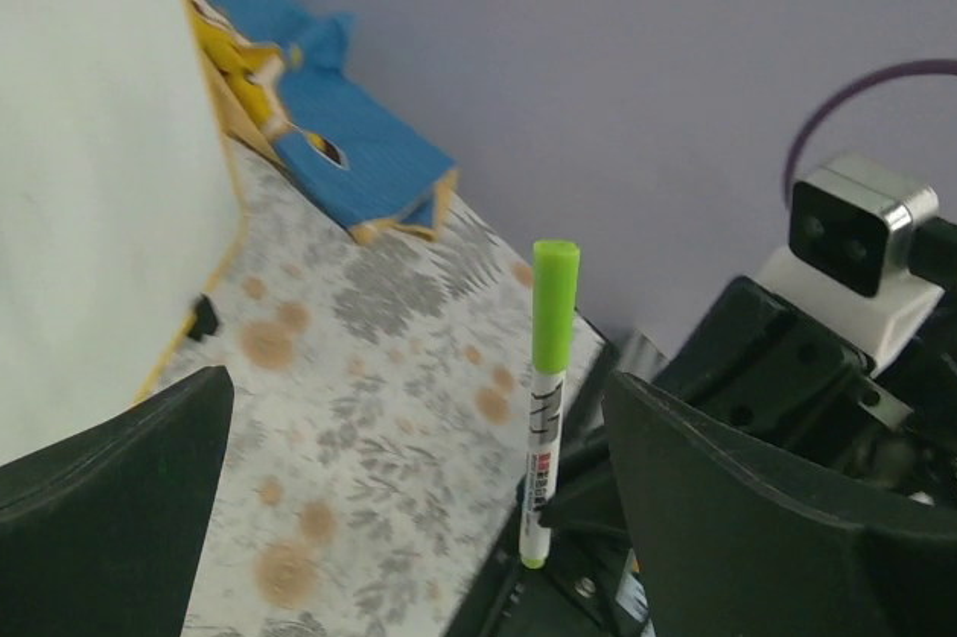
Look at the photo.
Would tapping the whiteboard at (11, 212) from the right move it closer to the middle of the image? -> No.
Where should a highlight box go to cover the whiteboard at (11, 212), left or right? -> Left.
